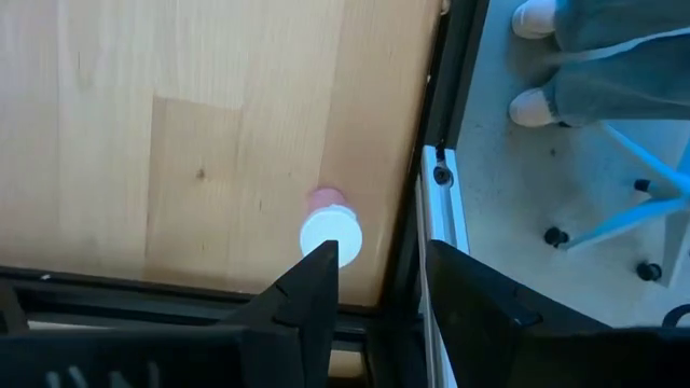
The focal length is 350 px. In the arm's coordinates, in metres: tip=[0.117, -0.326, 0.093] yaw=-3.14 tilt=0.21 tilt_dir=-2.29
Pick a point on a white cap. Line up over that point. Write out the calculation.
White cap: pixel (331, 224)
Going straight down, the gripper lands at: (358, 224)
Offset right in the picture ≈ -0.011 m
Offset up in the picture ≈ 0.000 m
Picture right, in the arm's axes = (cos(yaw), sin(yaw)) = (cos(-3.14), sin(-3.14)) = (-1.000, -0.002)
Picture up, in the arm's axes = (-sin(yaw), cos(yaw)) = (0.002, -1.000)
Move = offset right · picture right + offset up · picture up = -0.011 · (-1.000, -0.002) + 0.000 · (0.002, -1.000) = (0.011, 0.000) m
Target = tip + move = (0.117, -0.326) + (0.011, 0.000) = (0.128, -0.326) m
Distance to move = √(0.011² + 0.000²) = 0.011 m
Lined up already (within 0.02 m)? 0.011 < 0.02, so yes
